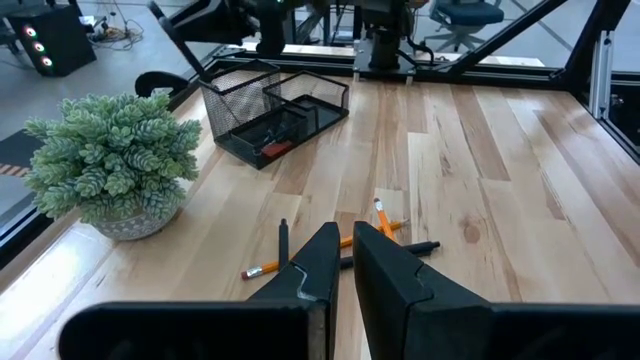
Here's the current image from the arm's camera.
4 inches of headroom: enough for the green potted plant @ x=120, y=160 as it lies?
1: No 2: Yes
1
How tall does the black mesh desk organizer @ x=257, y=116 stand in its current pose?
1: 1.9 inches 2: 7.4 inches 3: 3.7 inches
3
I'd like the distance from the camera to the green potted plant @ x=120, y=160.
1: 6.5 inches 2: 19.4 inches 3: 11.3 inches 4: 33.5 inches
3
